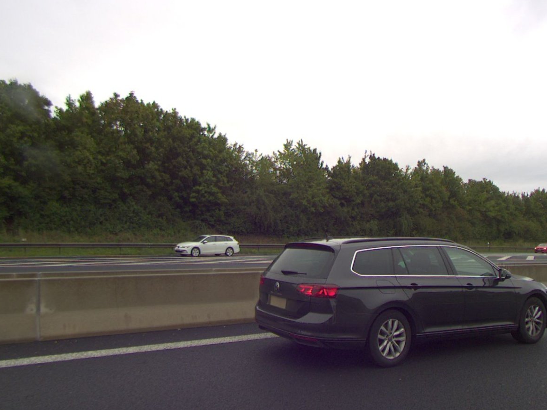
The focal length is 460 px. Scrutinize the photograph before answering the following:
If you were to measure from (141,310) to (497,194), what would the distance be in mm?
80660

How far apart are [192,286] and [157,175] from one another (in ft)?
109

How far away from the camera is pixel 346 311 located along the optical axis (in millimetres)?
4934

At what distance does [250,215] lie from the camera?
45247 mm

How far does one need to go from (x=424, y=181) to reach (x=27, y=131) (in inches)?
1979

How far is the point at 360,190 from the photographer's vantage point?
56.6 m

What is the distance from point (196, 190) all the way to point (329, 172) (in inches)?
793

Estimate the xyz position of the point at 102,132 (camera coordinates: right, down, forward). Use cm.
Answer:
(-1494, -608, 4066)

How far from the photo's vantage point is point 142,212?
126 feet

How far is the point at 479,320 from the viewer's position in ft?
19.8

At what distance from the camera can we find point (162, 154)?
47.2 m

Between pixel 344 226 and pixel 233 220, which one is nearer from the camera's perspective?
pixel 233 220

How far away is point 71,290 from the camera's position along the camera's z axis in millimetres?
6442

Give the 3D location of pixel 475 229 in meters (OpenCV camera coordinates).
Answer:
(31.47, 3.70, 72.04)

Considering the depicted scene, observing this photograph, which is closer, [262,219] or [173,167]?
[173,167]

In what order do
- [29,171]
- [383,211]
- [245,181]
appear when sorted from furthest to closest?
[383,211]
[245,181]
[29,171]

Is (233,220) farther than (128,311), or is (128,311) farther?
(233,220)

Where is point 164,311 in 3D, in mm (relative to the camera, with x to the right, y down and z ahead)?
(-1686, 1577, 6981)

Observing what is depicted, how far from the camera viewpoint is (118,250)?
3172 centimetres

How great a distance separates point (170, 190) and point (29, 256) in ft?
57.6

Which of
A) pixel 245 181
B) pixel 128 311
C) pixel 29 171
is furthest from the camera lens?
pixel 245 181

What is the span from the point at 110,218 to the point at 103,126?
10255 millimetres

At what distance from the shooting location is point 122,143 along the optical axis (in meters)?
46.1
